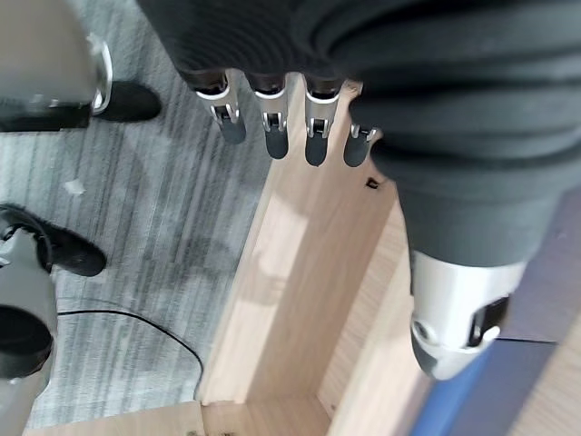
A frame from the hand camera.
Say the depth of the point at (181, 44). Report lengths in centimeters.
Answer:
Roughly 7.5 cm.
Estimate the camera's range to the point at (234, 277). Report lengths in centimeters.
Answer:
Looks like 69.1 cm.
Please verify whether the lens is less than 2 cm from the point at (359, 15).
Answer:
no
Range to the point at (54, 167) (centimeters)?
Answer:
49.8 cm.
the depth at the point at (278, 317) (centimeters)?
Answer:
The depth is 70.8 cm.
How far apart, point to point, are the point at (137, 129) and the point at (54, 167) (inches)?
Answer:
Close to 6.0 in.
